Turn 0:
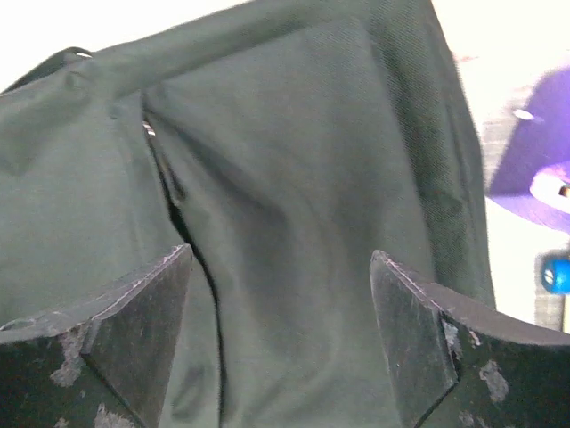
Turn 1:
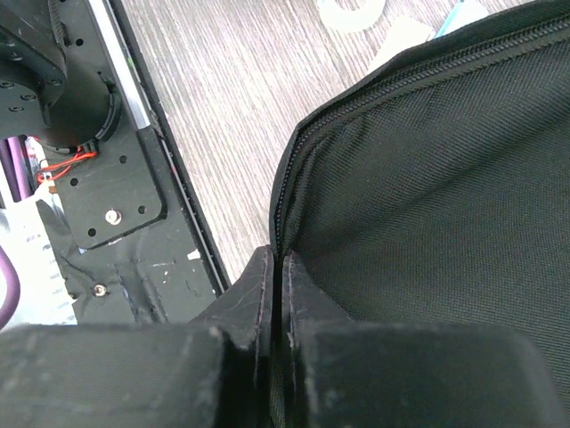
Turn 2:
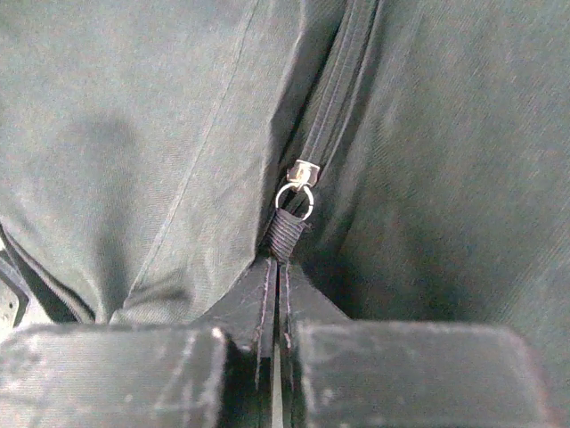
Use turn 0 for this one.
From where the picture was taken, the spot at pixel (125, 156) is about 27 centimetres away.
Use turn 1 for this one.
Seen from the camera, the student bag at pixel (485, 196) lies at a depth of 22 centimetres.
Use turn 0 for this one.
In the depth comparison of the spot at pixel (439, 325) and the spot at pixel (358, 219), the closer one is the spot at pixel (439, 325).
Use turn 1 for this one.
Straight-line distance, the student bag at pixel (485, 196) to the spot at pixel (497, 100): 6 centimetres.
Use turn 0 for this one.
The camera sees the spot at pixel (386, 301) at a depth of 13 centimetres.
